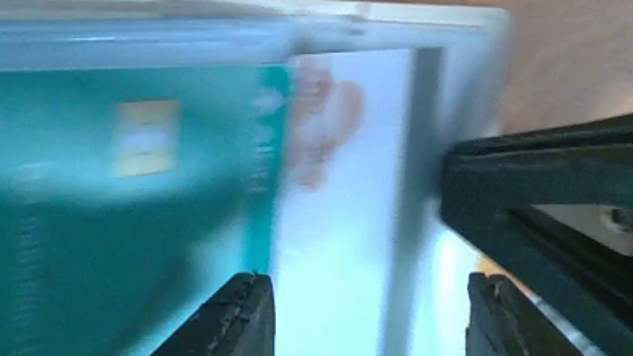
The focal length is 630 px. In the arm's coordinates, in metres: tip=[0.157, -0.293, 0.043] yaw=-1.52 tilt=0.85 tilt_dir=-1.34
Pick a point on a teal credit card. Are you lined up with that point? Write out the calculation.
Teal credit card: at (58, 213)
Going straight down, the gripper lands at: (239, 230)
Offset right in the picture ≈ -0.030 m
Offset up in the picture ≈ 0.017 m
Picture right, in the arm's axes = (cos(yaw), sin(yaw)) = (cos(-1.52), sin(-1.52)) = (0.051, -0.999)
Picture up, in the arm's axes = (-sin(yaw), cos(yaw)) = (0.999, 0.051)
Move = offset right × picture right + offset up × picture up = -0.030 × (0.051, -0.999) + 0.017 × (0.999, 0.051) = (0.015, 0.031) m
Target = tip + move = (0.157, -0.293) + (0.015, 0.031) = (0.172, -0.262) m
Distance to move = √(0.015² + 0.031²) = 0.034 m
Lined up (within 0.02 m)? 0.034 ≥ 0.02, so no
